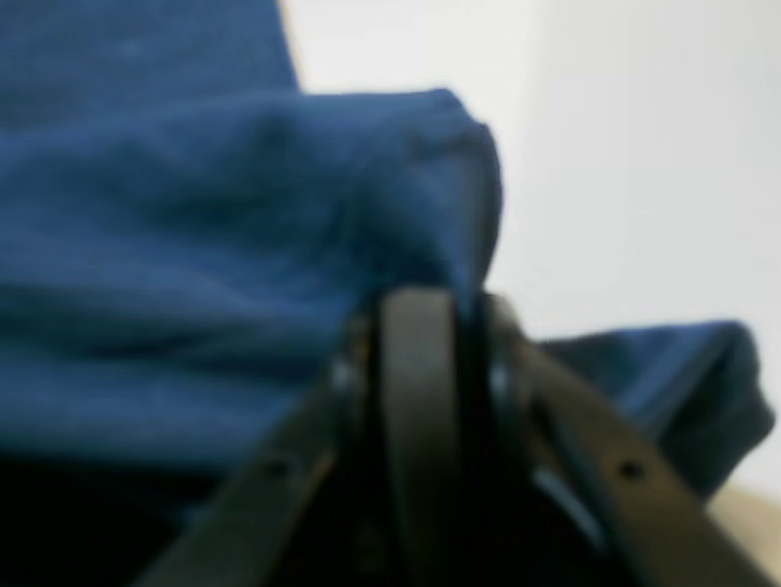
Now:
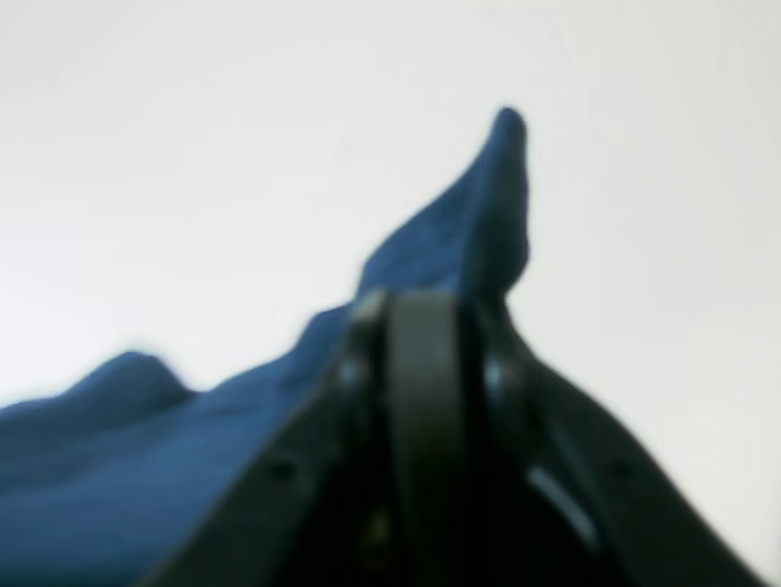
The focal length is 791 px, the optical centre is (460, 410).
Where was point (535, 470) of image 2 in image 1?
on the gripper
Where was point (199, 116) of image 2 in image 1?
out of view
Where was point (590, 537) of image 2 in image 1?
on the gripper
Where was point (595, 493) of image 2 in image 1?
on the gripper
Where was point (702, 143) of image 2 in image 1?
out of view
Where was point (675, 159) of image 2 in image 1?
out of view
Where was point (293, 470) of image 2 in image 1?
on the gripper
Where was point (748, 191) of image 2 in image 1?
out of view
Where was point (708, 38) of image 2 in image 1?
out of view
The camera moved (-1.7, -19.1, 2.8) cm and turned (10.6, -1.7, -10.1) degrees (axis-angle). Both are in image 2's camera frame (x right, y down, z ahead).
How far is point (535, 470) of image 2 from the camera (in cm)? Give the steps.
In image 1: it moves with the camera, so can't triangulate
Estimated depth ~ 9.2 cm
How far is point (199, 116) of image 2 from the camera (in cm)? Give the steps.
In image 1: out of view, so can't triangulate
Estimated depth ~ 27.3 cm
